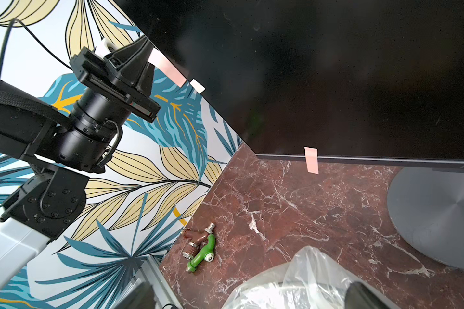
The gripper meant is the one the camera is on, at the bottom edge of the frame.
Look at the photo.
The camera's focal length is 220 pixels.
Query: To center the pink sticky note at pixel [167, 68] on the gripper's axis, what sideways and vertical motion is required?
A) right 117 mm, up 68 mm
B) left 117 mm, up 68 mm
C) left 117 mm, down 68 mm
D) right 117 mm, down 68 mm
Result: B
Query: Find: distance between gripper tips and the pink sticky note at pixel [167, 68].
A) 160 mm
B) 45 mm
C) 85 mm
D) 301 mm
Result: D
